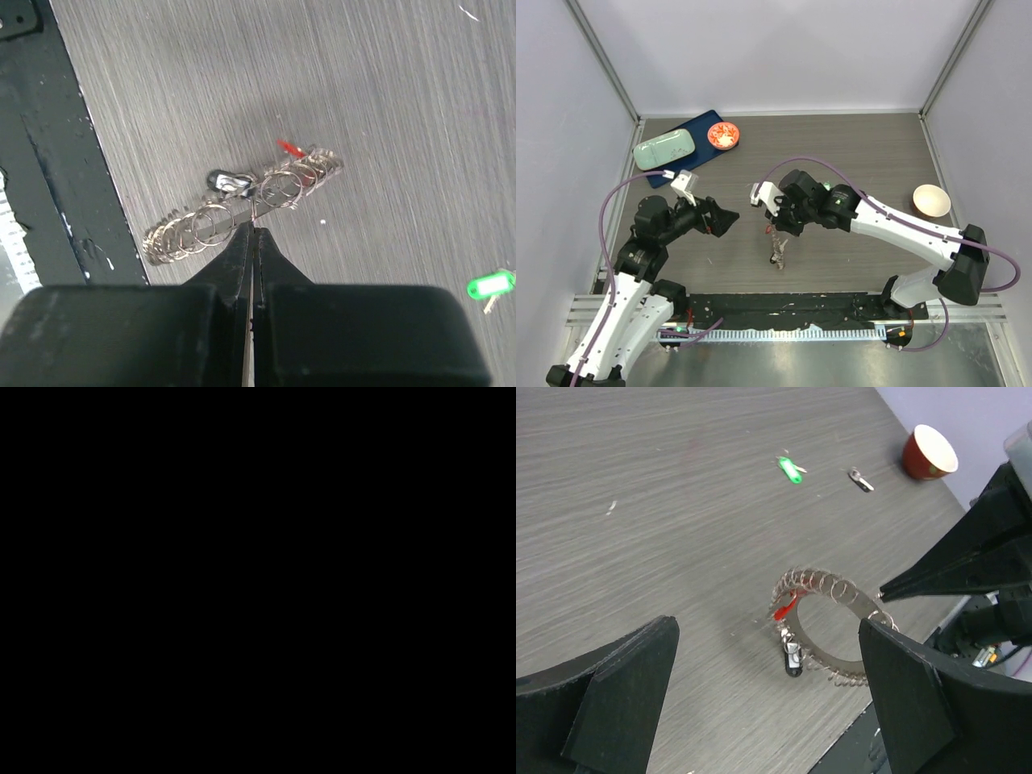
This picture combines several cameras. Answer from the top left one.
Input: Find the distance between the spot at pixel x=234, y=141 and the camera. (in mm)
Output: 305 millimeters
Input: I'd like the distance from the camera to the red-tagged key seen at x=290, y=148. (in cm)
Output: 30.4 centimeters
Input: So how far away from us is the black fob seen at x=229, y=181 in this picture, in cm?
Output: 31.0 centimeters
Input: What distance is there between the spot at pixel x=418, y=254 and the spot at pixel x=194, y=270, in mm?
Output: 234 millimeters
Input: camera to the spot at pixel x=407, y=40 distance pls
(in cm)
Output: 29.5 centimeters
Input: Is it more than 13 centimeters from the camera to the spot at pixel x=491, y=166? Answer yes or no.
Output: yes
